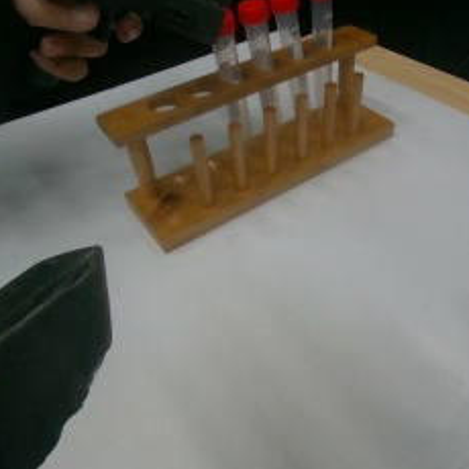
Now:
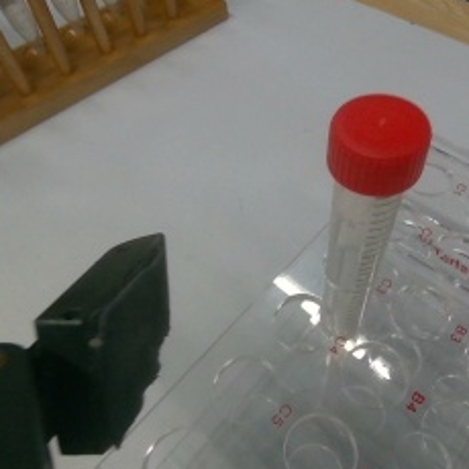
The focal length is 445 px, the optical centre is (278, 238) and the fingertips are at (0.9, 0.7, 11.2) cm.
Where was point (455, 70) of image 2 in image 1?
out of view
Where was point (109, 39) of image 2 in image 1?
[306, 149]
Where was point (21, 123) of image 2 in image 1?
[233, 211]
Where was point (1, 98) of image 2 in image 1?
[221, 190]
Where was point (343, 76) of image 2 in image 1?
out of view
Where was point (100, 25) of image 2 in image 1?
[304, 138]
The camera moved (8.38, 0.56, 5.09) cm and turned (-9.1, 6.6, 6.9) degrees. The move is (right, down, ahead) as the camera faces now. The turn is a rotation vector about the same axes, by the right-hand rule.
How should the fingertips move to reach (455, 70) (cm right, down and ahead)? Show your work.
Match in image 1: out of view, so can't triangulate
Estimated depth: about 30.6 cm
Right of the camera = (x - centre x) * depth / focal length = (455 - 278) * 30.6 / 445 = 12.2 cm
Down from the camera = (y - centre y) * depth / focal length = (70 - 238) * 30.6 / 445 = -11.6 cm
From the fingertips = (right, down, depth) - fingertips = (12.2, -11.6, 30.6) - (0.9, 0.7, 11.2) = (11.3, -12.3, 19.4) cm
Between the fingers? no
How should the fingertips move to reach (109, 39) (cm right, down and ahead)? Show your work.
Match in image 1: (306, 149)
Lens distortion: small
Without the rotation = (306, 149) rotated by (9.1, -6.6, -6.9) degrees = (239, 73)
Disparity in x = 239 - 109 = 130 px
Pixels from centre = 239 - 278 = -39 px
Depth = (focal length * move right - pixels from centre * move ahead) / disparity = (445 * 8.38 - (-39) * 5.09) / 130 = (3729.1 - (-198.51)) / 130 = 3927.61 / 130 = 30.2 cm
Right of the camera: about -11.6 cm
Down from the camera: about -13.6 cm
From the fingertips = (right, down, depth) - fingertips = (-11.6, -13.6, 30.2) - (0.9, 0.7, 11.2) = (-12.5, -14.3, 19.0) cm
Between the fingers? no
